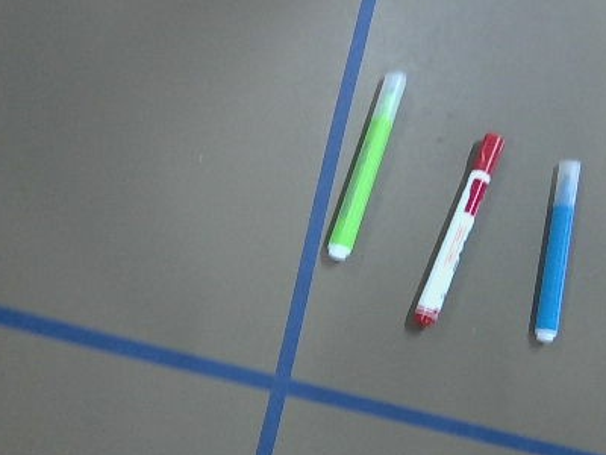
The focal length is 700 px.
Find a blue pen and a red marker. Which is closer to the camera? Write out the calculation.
Blue pen: at (567, 181), depth: about 52.6 cm
Red marker: at (446, 261), depth: about 47.8 cm
Comparison: 47.8 < 52.6
Closer: red marker
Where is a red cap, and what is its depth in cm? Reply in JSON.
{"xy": [493, 143], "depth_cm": 50.5}
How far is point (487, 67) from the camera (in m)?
0.526
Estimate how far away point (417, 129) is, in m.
0.498
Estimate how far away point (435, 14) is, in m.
0.516
